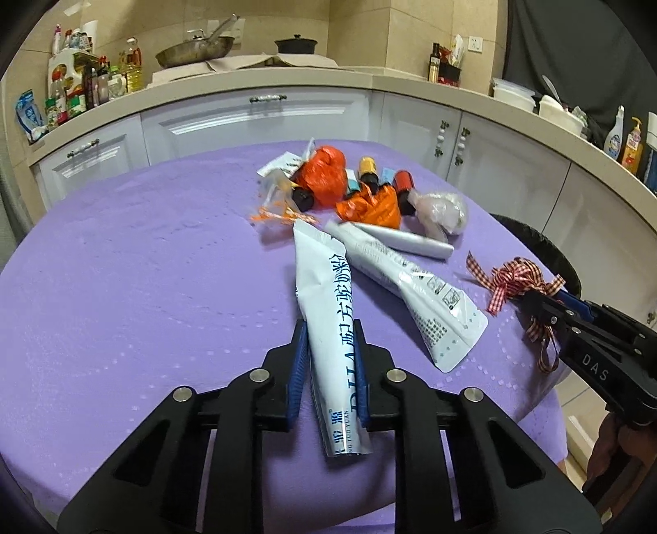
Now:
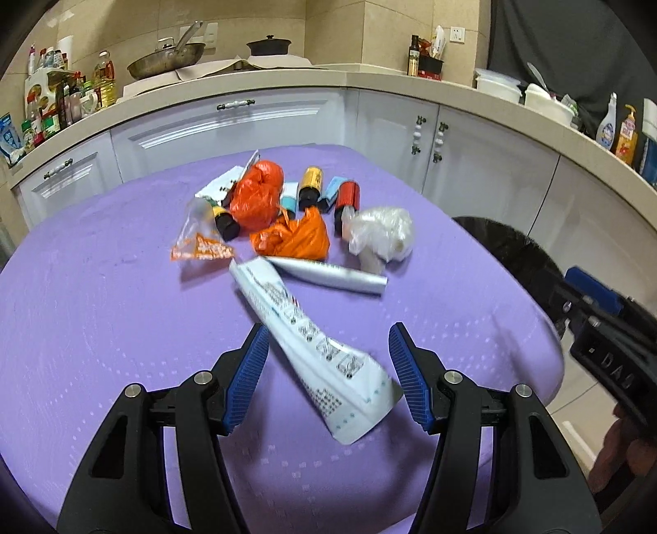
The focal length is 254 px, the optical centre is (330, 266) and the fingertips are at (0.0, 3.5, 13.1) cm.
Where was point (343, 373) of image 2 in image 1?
[447, 305]
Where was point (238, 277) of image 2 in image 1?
[341, 234]
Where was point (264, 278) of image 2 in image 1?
[363, 237]
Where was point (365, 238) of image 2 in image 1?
[443, 210]
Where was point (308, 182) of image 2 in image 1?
[367, 169]
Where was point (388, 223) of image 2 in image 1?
[451, 202]
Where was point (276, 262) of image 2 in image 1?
[364, 227]
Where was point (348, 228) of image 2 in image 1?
[425, 203]
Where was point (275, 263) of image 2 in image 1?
[363, 228]
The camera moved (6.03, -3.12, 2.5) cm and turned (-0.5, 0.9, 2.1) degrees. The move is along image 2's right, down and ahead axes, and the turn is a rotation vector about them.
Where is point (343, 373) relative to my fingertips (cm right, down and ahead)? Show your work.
Match in image 1: (447, 305)
Lens distortion: too large to triangulate
Depth by eye ≈ 11.1 cm
Right of the camera ≈ 0.6 cm
Down from the camera ≈ 5.0 cm
From the fingertips = (right, down, depth) - fingertips = (0.6, 5.0, 11.1) - (0.0, 3.5, 13.1) = (0.6, 1.5, -2.0) cm
If I closed now, would that point be between the fingertips? yes
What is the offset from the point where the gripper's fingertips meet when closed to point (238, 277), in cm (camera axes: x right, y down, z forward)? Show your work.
Match in image 1: (341, 234)
Lens distortion: small
Without the rotation = (341, 234) rotated by (0.5, -0.9, -2.1) degrees = (336, 231)
Disparity in x = 336 - 238 = 98 px
Pixels from centre = 336 - 330 = 6 px
Depth = (focal length * move right - pixels from centre * move ahead) / disparity = (254 * 6.03 - 6 * 2.5) / 98 = (1531.62 - 15) / 98 = 1516.62 / 98 = 15.5 cm
Right of the camera ≈ -5.9 cm
Down from the camera ≈ 0.7 cm
From the fingertips = (right, down, depth) - fingertips = (-5.9, 0.7, 15.5) - (0.0, 3.5, 13.1) = (-5.9, -2.8, 2.4) cm
If I closed now, would that point be between the fingertips? no
